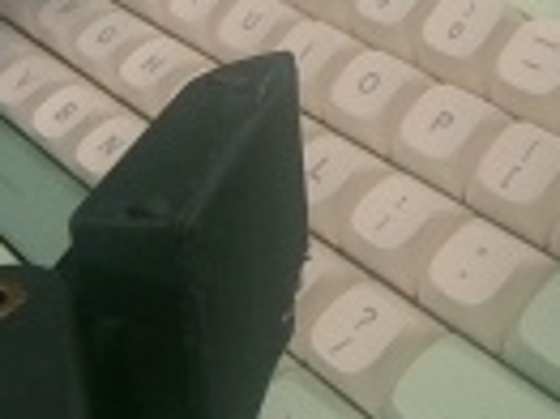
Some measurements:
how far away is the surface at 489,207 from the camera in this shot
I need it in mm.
About 154 mm from the camera.
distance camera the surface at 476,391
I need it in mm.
The camera is 137 mm from the surface at 476,391.
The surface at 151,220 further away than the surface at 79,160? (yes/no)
no
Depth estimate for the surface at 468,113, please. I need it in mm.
Close to 163 mm.
